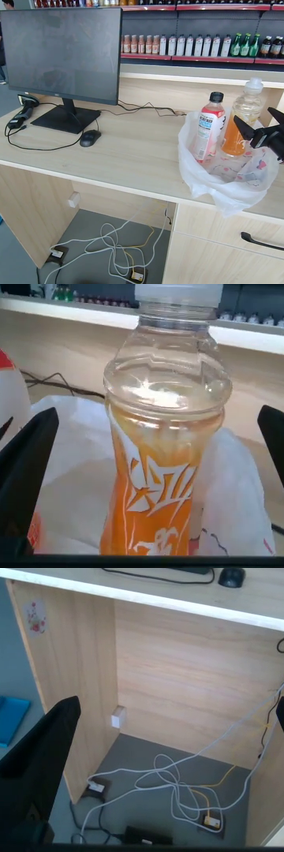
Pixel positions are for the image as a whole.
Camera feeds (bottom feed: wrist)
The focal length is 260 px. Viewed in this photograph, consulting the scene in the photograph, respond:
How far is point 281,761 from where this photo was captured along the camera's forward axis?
0.899m

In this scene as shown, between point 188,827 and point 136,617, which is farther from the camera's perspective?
point 188,827

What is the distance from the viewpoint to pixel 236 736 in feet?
3.963

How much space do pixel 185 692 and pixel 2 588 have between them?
2.226 m

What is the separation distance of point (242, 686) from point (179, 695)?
0.276m

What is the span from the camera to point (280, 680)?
3.171ft

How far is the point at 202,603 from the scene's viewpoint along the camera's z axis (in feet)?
1.465

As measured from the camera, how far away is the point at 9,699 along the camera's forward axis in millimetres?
1543

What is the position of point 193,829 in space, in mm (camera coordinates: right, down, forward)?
(229, 520, 1112)

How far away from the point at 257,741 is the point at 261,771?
14.4 centimetres

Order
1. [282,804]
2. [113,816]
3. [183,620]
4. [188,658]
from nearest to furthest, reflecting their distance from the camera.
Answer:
[282,804] < [183,620] < [188,658] < [113,816]

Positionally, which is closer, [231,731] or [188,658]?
[188,658]

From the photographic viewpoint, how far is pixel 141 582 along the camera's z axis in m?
0.511

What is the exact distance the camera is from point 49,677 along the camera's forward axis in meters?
0.786

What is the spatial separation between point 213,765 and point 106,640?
801 mm

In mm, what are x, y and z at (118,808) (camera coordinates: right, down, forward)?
(-98, 440, 1173)

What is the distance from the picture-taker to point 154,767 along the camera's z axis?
4.311 ft

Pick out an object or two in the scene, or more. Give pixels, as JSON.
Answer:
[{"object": "cables", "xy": [177, 788]}]
